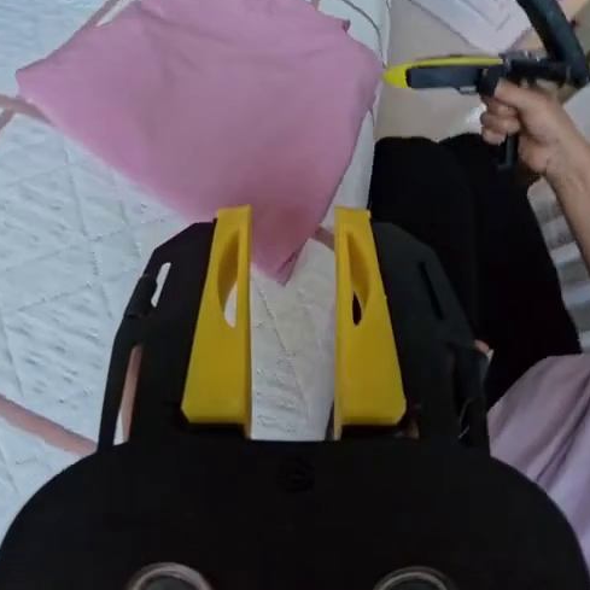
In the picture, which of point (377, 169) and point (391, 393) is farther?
point (377, 169)

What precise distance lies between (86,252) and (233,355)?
0.585ft

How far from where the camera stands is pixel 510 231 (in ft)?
1.35

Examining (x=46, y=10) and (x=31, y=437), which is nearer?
(x=31, y=437)

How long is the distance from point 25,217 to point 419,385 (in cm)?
25.1

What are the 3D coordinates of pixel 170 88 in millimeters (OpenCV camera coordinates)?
(-105, -168, 233)

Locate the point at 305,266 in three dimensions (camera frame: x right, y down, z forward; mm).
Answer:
(9, -23, 267)

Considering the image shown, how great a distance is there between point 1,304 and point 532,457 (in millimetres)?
453

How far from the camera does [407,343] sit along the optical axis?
0.08 meters

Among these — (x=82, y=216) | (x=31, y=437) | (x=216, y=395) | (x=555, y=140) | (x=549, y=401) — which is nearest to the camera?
(x=216, y=395)

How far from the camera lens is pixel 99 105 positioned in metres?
0.21

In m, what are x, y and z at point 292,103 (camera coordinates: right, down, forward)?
(-0.001, -0.174, 0.275)

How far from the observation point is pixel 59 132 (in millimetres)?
202

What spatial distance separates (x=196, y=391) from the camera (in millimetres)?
72

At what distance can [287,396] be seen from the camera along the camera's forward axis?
9.60 inches

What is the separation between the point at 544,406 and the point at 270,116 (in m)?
0.41

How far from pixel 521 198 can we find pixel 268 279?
0.43m

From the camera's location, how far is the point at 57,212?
19.5 cm

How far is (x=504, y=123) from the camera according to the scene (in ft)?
0.82

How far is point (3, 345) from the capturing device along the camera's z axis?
0.17 m

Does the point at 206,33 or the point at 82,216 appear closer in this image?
the point at 82,216

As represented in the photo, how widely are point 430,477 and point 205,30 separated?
0.37m

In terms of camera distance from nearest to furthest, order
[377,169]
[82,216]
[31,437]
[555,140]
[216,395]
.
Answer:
[216,395] → [31,437] → [82,216] → [555,140] → [377,169]
